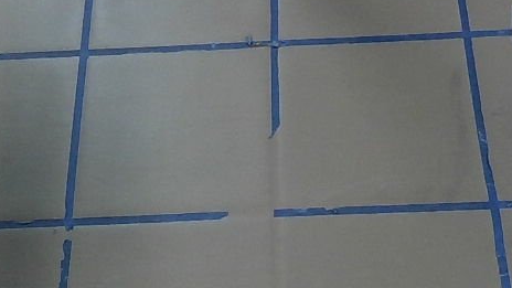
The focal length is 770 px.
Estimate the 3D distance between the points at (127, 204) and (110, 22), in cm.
26.9
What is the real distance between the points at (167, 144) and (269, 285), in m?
0.221
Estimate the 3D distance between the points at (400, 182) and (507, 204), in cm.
12.2
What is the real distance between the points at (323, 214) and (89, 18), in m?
0.420
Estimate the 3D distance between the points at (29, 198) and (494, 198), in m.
0.539
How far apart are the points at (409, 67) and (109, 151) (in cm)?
38.3
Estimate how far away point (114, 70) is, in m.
0.981
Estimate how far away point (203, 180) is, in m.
0.901
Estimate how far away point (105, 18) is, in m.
1.015
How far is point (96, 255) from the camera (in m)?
0.874
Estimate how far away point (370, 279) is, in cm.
84.3
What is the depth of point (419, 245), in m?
0.862
